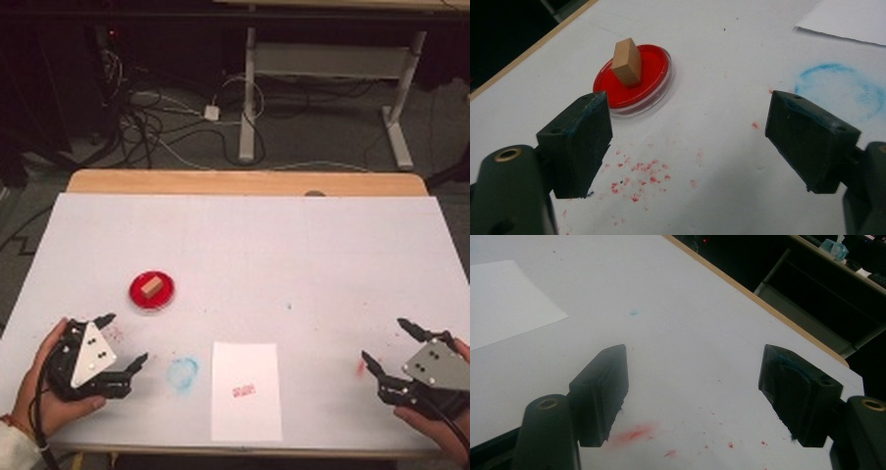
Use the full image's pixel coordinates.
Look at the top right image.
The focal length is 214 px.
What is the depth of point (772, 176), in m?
0.117
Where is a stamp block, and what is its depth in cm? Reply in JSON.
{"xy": [627, 62], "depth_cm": 16.3}
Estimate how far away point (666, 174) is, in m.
0.141
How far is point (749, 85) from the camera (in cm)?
15.9
